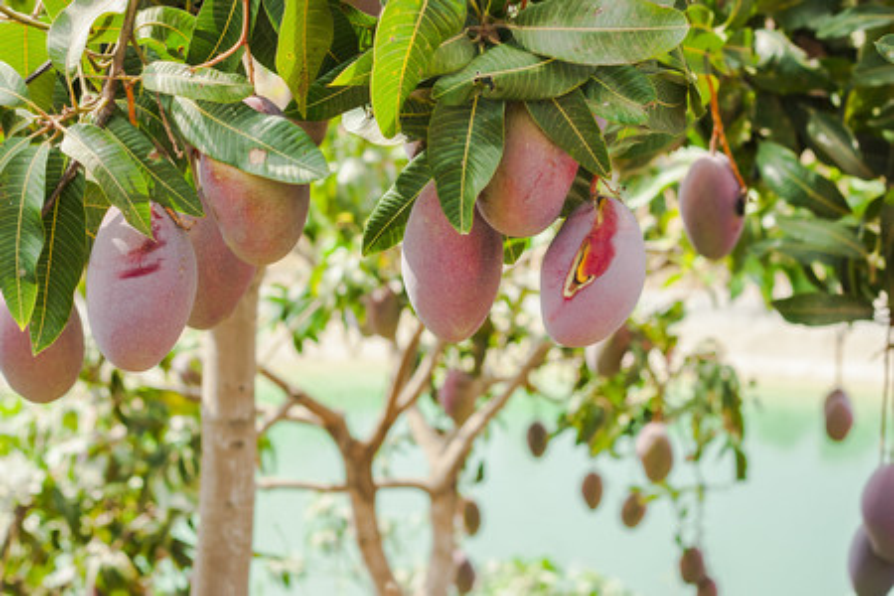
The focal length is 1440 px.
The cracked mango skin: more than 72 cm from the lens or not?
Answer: Yes.
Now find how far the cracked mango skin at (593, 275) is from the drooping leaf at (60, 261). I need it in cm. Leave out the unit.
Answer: 36.9
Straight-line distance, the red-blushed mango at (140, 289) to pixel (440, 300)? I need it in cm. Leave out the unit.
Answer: 20.6
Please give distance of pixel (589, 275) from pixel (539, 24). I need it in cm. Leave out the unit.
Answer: 18.6
